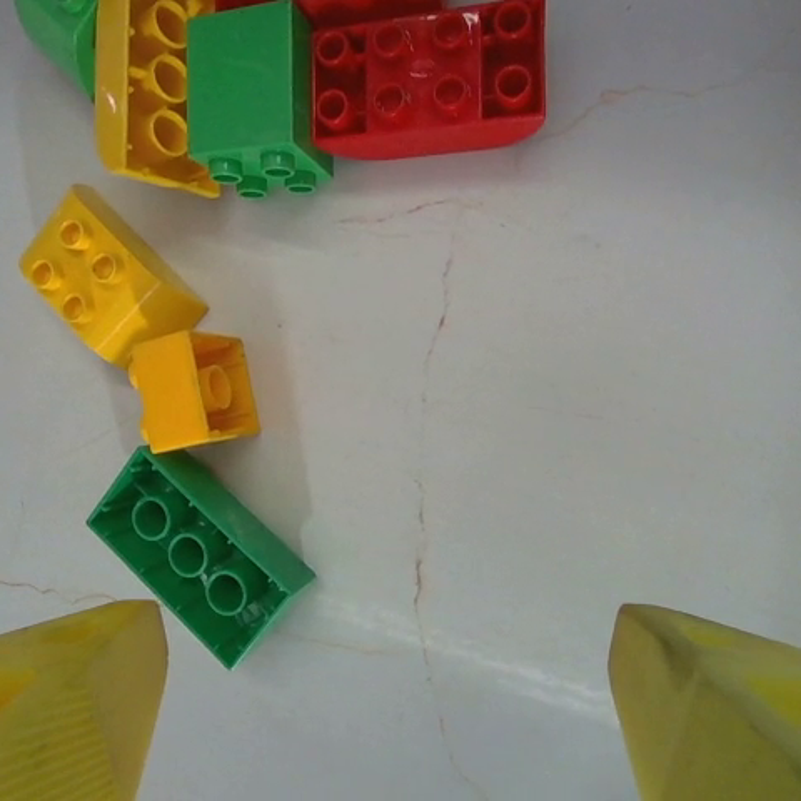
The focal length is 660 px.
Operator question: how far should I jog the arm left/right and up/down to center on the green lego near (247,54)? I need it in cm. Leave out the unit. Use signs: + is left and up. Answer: +3.8, +7.7
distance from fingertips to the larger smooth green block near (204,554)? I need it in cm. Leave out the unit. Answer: 11.5
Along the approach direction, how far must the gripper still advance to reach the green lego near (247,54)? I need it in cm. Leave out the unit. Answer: 12.6
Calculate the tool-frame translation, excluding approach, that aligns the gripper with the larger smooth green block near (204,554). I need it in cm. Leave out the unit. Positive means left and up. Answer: +5.5, -5.6
